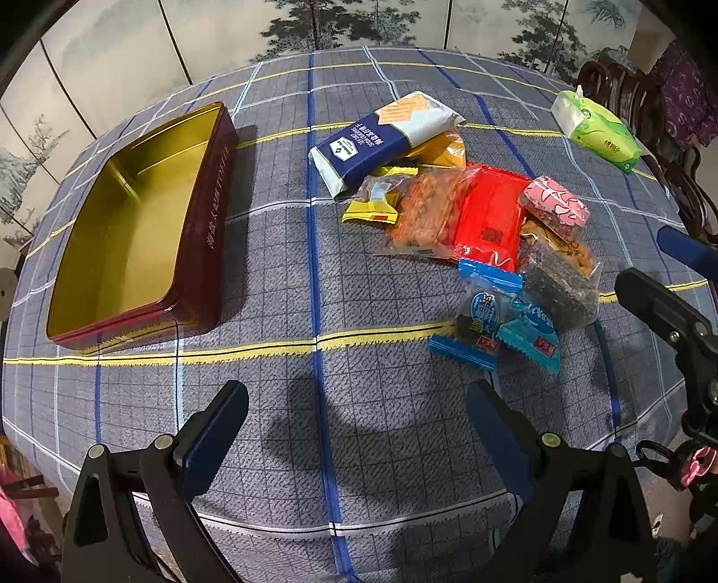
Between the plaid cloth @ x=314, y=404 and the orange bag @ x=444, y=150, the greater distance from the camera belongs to the orange bag.
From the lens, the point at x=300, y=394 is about 14.6 cm away.
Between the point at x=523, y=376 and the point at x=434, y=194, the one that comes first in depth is the point at x=523, y=376.
